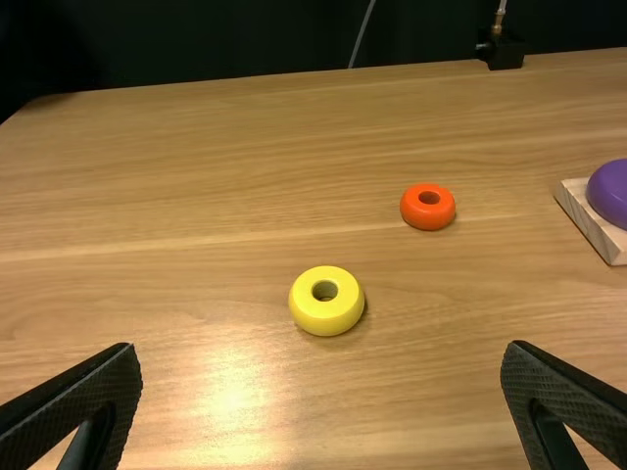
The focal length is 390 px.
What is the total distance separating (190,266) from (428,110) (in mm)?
332

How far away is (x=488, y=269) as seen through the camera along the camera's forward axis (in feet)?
0.888

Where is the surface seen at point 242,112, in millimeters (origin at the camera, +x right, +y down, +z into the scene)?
(-94, -153, 484)

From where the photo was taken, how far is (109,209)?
352 mm

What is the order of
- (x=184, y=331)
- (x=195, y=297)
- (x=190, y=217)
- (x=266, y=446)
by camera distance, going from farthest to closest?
1. (x=190, y=217)
2. (x=195, y=297)
3. (x=184, y=331)
4. (x=266, y=446)

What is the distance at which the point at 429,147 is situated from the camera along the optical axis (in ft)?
1.298

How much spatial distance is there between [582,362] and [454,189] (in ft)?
0.561

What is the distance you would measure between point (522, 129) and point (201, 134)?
359 mm

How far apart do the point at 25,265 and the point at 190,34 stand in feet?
1.333

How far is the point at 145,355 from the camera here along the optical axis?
0.777ft

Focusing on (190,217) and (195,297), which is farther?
(190,217)

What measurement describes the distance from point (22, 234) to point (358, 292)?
0.301 metres

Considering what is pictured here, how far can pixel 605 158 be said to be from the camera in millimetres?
363

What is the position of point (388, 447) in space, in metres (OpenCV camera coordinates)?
(0.036, 0.108, 0.190)

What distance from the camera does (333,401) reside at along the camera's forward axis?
0.209m

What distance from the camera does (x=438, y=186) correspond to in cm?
31.3

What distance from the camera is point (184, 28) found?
0.549 meters

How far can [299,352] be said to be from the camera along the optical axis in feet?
0.761

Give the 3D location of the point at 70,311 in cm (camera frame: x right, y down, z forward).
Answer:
(-17.3, 5.5, 26.6)

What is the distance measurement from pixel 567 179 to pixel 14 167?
549mm

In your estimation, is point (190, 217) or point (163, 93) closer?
point (190, 217)

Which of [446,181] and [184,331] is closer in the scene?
[184,331]

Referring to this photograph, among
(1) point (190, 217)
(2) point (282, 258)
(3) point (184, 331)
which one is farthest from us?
(1) point (190, 217)
